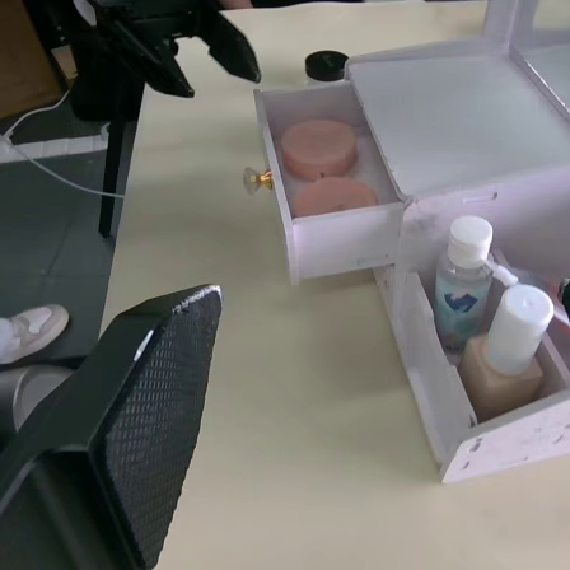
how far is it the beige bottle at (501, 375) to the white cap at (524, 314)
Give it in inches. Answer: The distance of the beige bottle at (501, 375) from the white cap at (524, 314) is about 1.7 in.
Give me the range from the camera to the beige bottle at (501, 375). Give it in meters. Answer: The camera is separated from the beige bottle at (501, 375) by 0.253 m.
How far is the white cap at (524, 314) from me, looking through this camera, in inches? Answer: The depth of the white cap at (524, 314) is 9.0 in.
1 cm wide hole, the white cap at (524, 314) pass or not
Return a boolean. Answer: False
